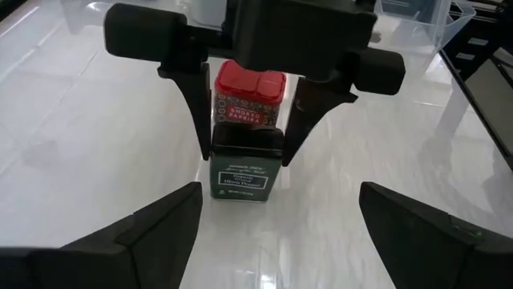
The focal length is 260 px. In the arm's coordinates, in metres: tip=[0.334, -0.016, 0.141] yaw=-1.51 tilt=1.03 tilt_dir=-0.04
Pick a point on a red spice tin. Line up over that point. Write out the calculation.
Red spice tin: at (250, 89)
Spot straight below the gripper: (245, 274)
Error right in the picture ≈ -0.010 m
Error up in the picture ≈ 0.135 m
Picture right, in the arm's axes = (cos(yaw), sin(yaw)) = (cos(-1.51), sin(-1.51)) = (0.061, -0.998)
Picture up, in the arm's axes = (-sin(yaw), cos(yaw)) = (0.998, 0.061)
Move = error right · picture right + error up · picture up = -0.010 · (0.061, -0.998) + 0.135 · (0.998, 0.061) = (0.134, 0.018) m
Goal = tip + move = (0.334, -0.016) + (0.134, 0.018) = (0.468, 0.002) m
Length of the move = √(0.134² + 0.018²) = 0.135 m
Lined up before the move (within 0.02 m)? 0.135 ≥ 0.02, so no
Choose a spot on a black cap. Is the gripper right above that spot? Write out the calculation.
Black cap: at (248, 138)
Spot straight below the gripper: (245, 274)
Error right in the picture ≈ -0.010 m
Error up in the picture ≈ 0.076 m
Picture right, in the arm's axes = (cos(yaw), sin(yaw)) = (cos(-1.51), sin(-1.51)) = (0.061, -0.998)
Picture up, in the arm's axes = (-sin(yaw), cos(yaw)) = (0.998, 0.061)
Move = error right · picture right + error up · picture up = -0.010 · (0.061, -0.998) + 0.076 · (0.998, 0.061) = (0.075, 0.015) m
Goal = tip + move = (0.334, -0.016) + (0.075, 0.015) = (0.409, -0.001) m
Length of the move = √(0.075² + 0.015²) = 0.076 m
Lined up (within 0.02 m)? 0.076 ≥ 0.02, so no
